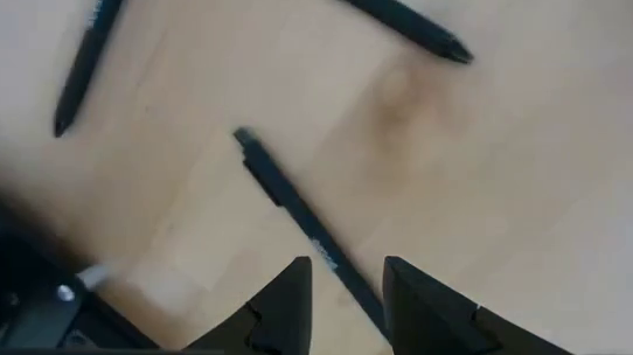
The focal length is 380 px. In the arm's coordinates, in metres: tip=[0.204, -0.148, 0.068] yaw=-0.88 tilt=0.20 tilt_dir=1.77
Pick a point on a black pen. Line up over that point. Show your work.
Black pen: pixel (103, 16)
Going straight down, the gripper lands at: (352, 205)
Offset right in the picture ≈ -0.121 m
Offset up in the picture ≈ 0.090 m
Picture right, in the arm's axes = (cos(yaw), sin(yaw)) = (cos(-0.88), sin(-0.88)) = (0.637, -0.771)
Picture up, in the arm's axes = (-sin(yaw), cos(yaw)) = (0.771, 0.637)
Move = offset right × picture right + offset up × picture up = -0.121 × (0.637, -0.771) + 0.090 × (0.771, 0.637) = (-0.008, 0.151) m
Target = tip + move = (0.204, -0.148) + (-0.008, 0.151) = (0.196, 0.003) m
Distance to move = √((-0.008)² + 0.151²) = 0.151 m
Lined up already (within 0.02 m)? 0.151 ≥ 0.02, so no
